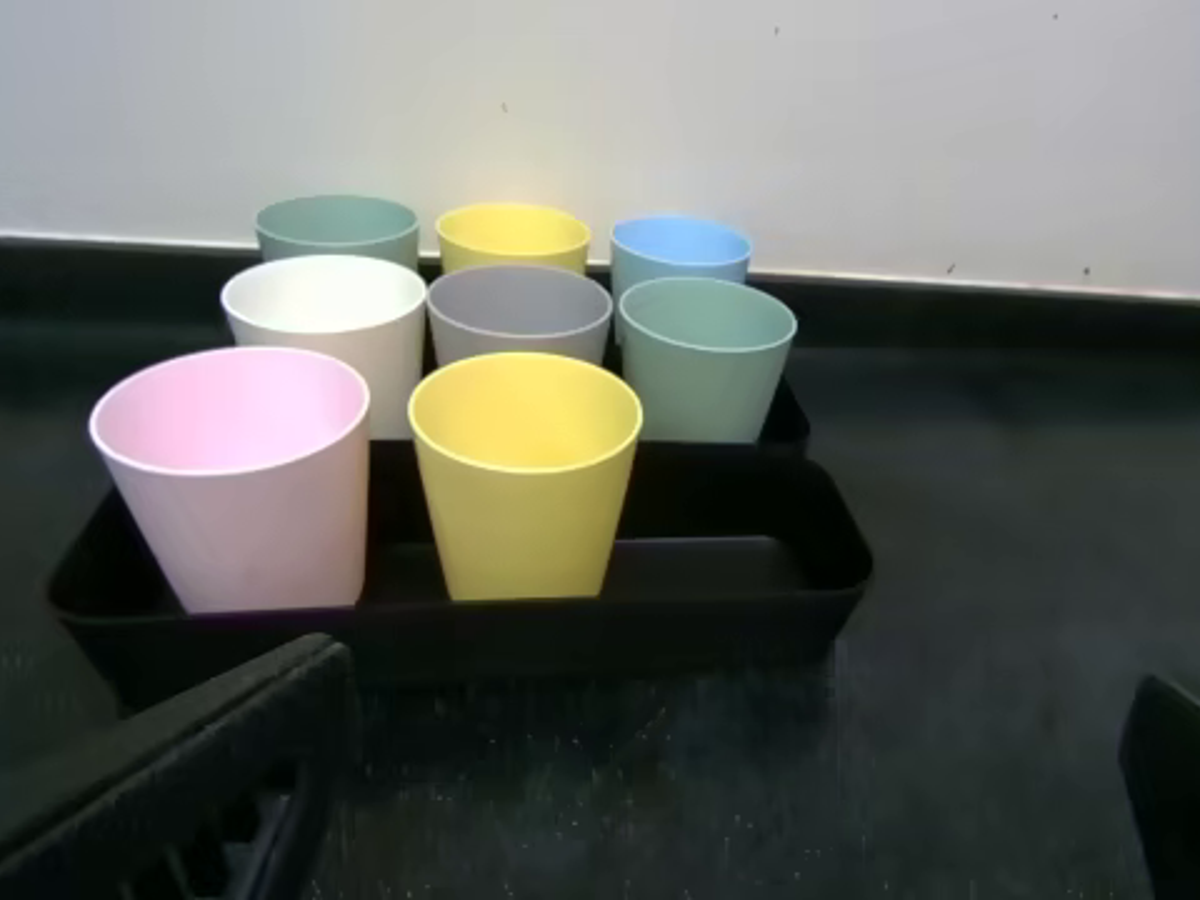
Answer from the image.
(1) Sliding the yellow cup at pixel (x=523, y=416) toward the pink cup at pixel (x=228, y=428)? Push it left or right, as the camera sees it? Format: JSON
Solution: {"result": "left"}
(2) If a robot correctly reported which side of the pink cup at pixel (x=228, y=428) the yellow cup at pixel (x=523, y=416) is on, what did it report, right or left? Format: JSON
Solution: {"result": "right"}
